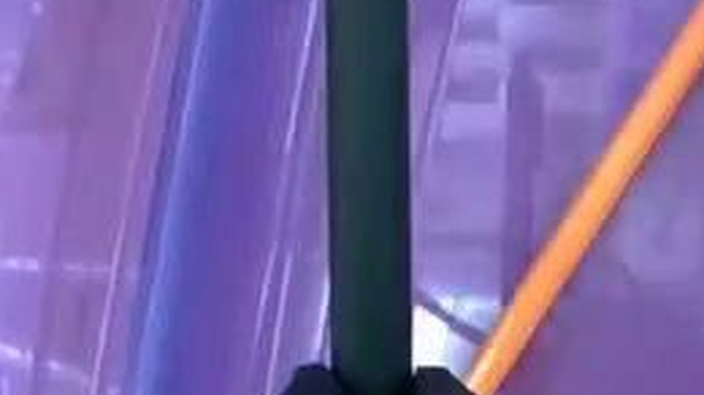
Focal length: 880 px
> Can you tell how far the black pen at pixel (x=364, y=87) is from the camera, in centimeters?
10.0cm
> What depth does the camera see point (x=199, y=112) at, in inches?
8.4in
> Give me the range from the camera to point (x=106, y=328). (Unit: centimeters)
21.6cm
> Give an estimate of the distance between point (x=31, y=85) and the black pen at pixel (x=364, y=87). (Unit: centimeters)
16.3cm
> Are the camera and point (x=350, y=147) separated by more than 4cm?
yes
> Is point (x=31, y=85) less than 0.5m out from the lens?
yes
